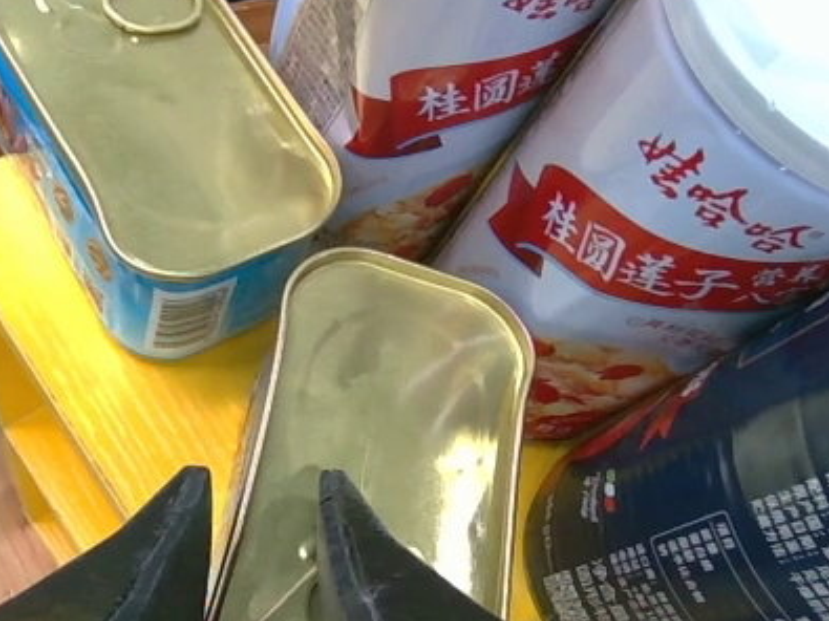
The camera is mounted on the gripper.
left/right shift for the dark silver-topped can @ (767, 494):
0.08 m to the right
the dark silver-topped can @ (767, 494) range from camera:
0.13 m
